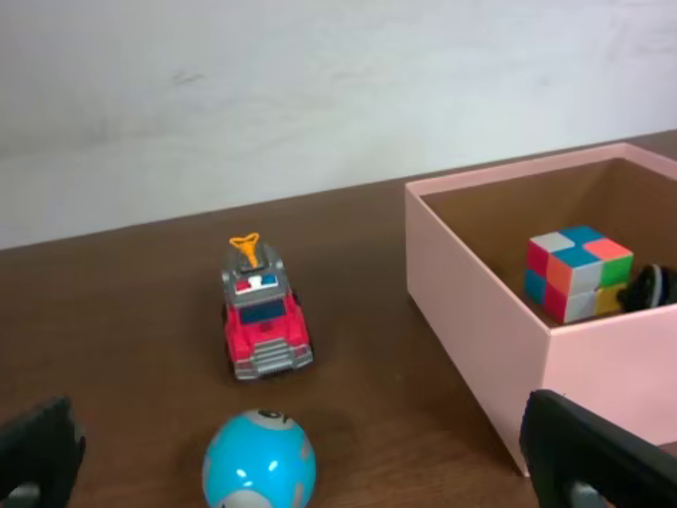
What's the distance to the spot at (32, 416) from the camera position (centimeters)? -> 7.7 cm
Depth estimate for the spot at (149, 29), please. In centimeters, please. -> 50.6 cm
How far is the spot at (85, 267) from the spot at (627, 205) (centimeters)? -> 54.7 cm
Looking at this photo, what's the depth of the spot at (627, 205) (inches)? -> 15.6 in
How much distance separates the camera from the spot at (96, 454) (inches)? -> 11.7 in
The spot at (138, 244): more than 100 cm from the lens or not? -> no
